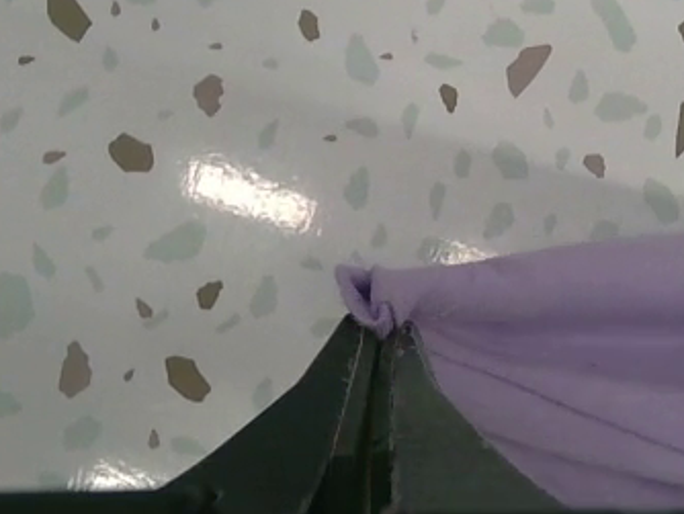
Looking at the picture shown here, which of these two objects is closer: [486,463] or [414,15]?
[486,463]

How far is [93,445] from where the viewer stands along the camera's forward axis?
1.047 ft

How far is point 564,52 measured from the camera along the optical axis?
0.329 meters

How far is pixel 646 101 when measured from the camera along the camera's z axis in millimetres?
327

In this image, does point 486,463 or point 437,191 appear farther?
point 437,191

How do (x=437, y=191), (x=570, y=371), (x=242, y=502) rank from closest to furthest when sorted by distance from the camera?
(x=242, y=502) → (x=570, y=371) → (x=437, y=191)

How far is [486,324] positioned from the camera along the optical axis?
0.996 ft

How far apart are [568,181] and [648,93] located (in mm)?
53

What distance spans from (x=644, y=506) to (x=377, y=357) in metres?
0.089

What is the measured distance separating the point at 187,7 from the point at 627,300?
213 mm

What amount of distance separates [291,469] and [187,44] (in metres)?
0.278

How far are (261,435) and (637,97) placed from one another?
285 mm

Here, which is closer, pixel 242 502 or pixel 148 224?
pixel 242 502

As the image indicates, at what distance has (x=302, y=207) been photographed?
32.5 cm

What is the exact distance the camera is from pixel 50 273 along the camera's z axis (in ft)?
1.064

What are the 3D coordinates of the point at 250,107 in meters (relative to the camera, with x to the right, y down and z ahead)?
(-0.037, -0.061, 0.329)

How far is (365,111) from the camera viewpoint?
32.8 centimetres

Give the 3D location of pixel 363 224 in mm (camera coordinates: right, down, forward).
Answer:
(9, -14, 324)

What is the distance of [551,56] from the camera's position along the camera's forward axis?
32.9 centimetres

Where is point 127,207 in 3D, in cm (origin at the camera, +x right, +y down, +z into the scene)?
(-8.4, -2.0, 32.6)

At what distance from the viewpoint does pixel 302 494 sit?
7.5 centimetres

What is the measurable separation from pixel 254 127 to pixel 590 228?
0.144 meters

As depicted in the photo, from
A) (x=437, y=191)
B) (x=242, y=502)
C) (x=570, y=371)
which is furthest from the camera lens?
(x=437, y=191)
